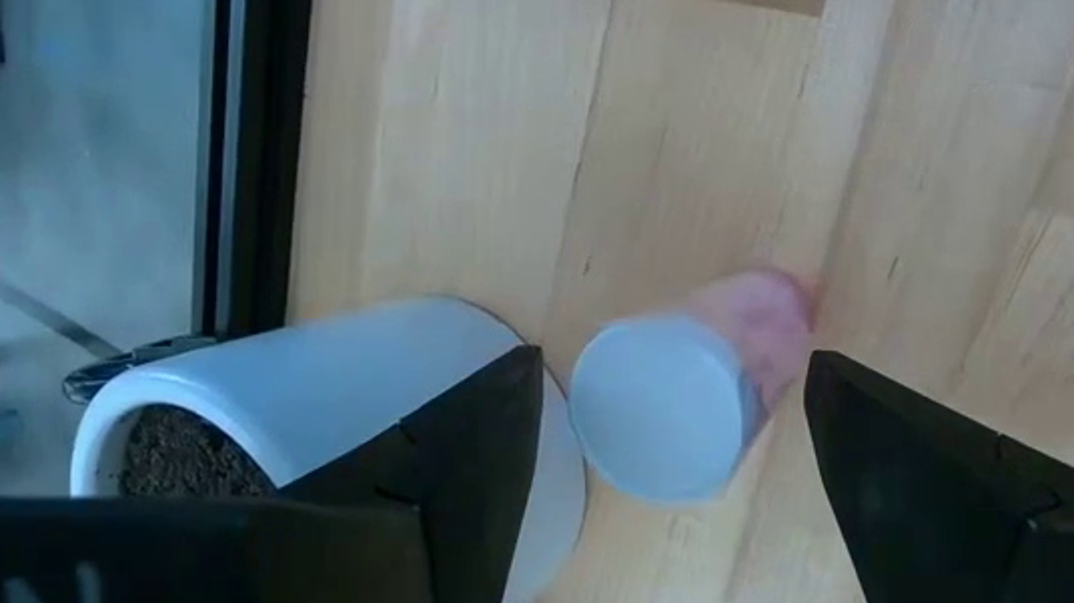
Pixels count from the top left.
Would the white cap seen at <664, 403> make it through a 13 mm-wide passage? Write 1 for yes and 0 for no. 0
